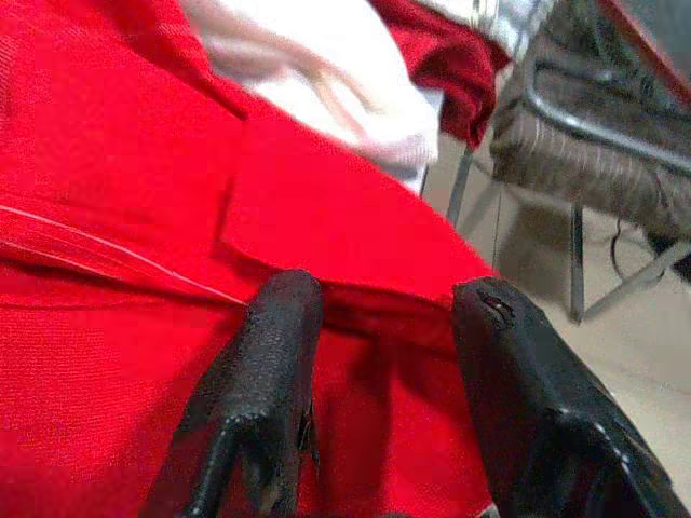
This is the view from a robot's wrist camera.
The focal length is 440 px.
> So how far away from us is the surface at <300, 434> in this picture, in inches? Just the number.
2.8
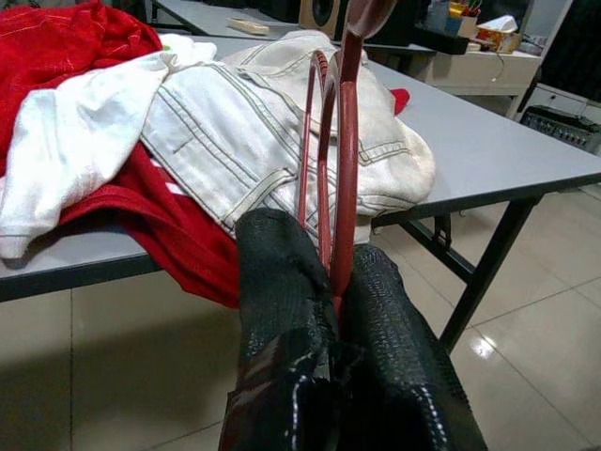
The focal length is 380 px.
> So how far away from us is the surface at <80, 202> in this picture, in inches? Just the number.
8.6
